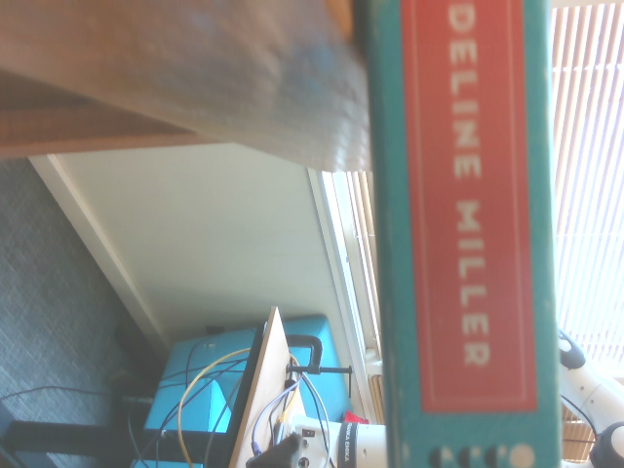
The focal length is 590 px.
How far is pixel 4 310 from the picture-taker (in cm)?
157.8

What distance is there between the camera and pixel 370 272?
6.602 ft
